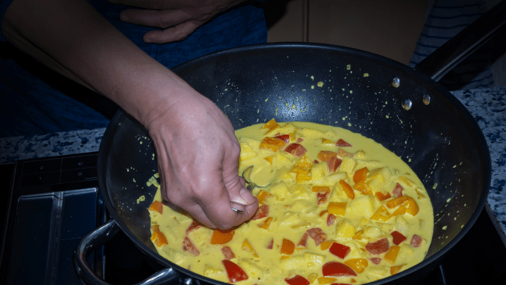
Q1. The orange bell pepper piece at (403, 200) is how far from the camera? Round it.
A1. roughly 46 cm

